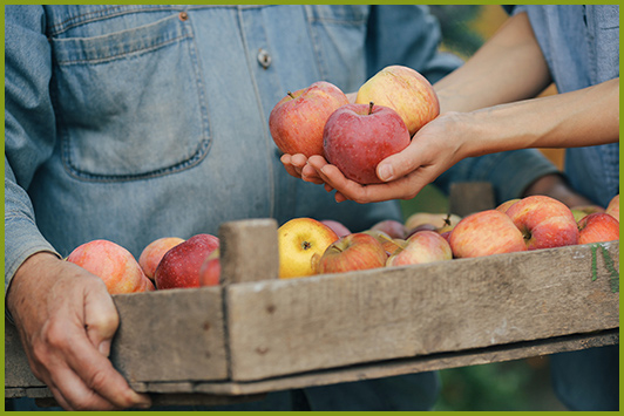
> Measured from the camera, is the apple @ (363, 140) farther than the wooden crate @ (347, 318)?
yes
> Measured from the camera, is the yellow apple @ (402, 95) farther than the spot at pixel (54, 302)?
yes
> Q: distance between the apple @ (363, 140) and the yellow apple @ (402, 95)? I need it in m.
0.095 m
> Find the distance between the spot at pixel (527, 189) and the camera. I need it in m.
1.247 m
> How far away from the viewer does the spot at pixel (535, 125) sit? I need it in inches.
36.5 in
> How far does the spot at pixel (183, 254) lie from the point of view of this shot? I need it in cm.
82.9 cm
